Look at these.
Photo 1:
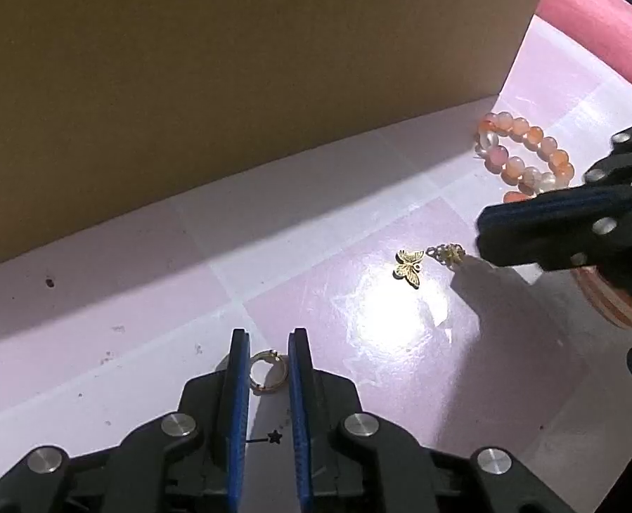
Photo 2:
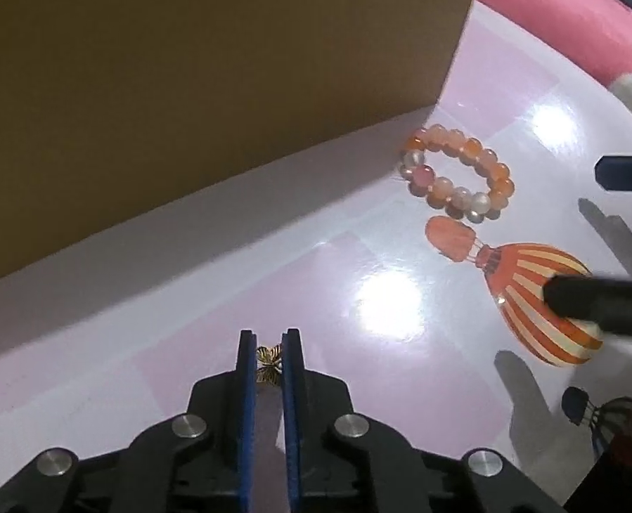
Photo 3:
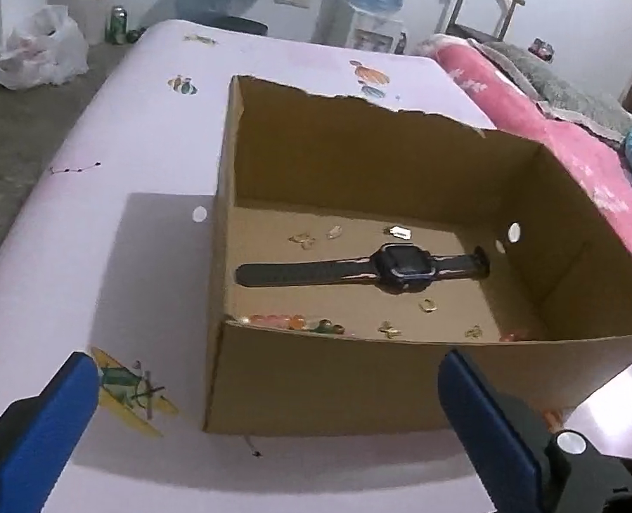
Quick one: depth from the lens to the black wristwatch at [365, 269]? I'd estimate 30.9 centimetres.
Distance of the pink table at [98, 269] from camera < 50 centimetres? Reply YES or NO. YES
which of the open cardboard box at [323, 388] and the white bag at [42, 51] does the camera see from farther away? The farther one is the white bag.
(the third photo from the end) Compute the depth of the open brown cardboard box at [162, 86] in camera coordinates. Close to 11.7 centimetres.
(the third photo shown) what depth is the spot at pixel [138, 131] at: 38.8 centimetres.
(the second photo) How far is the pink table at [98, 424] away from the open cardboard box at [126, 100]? Straight line: 9.9 centimetres.
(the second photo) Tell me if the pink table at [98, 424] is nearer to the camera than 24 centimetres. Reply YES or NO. YES
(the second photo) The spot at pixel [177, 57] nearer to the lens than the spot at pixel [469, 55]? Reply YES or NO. YES
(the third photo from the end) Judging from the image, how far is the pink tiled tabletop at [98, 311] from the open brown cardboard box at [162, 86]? My estimate is 7.5 centimetres.
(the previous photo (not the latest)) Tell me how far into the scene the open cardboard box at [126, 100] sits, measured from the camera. Roughly 11.6 centimetres from the viewpoint.
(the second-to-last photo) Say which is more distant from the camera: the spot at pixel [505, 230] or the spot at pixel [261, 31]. That's the spot at pixel [505, 230].
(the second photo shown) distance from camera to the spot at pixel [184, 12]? I'd estimate 10.3 centimetres.
